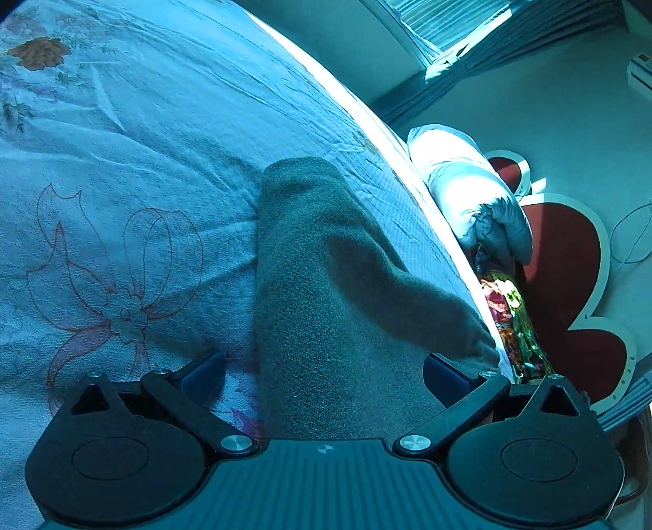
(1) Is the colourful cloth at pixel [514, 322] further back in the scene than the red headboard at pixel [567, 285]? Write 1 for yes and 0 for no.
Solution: 0
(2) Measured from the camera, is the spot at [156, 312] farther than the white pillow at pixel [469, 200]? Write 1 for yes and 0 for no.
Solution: 0
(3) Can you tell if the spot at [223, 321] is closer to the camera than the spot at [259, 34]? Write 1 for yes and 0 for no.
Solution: 1
